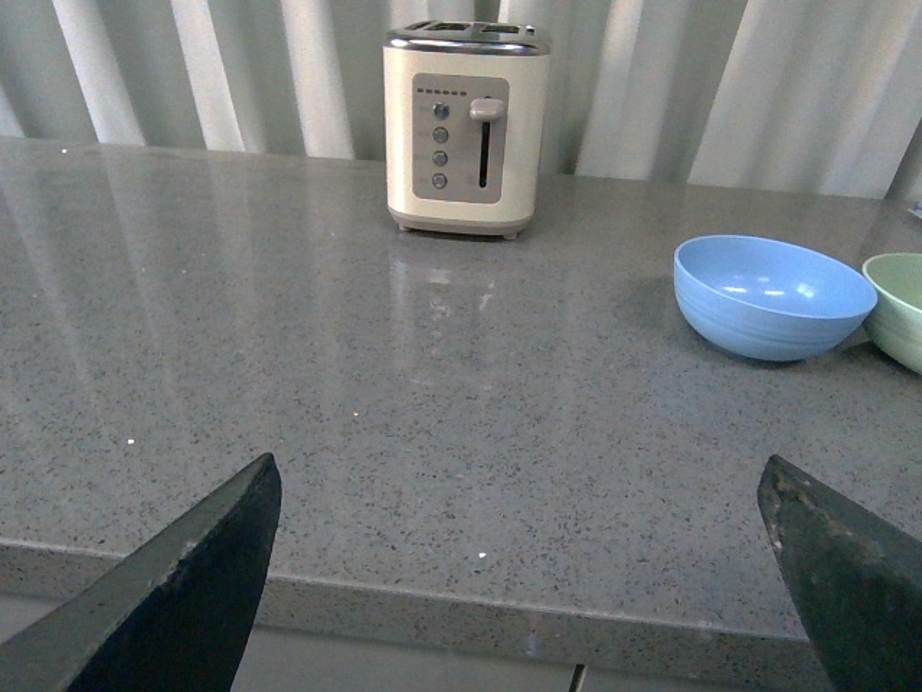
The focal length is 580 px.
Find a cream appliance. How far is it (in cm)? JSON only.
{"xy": [466, 82], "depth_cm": 48.8}
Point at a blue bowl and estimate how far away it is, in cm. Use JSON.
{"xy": [744, 310], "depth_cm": 36.1}
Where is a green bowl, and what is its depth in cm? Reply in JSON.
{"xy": [895, 323], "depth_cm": 38.3}
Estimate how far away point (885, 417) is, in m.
0.358
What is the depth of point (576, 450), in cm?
32.2
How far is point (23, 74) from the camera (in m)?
0.824
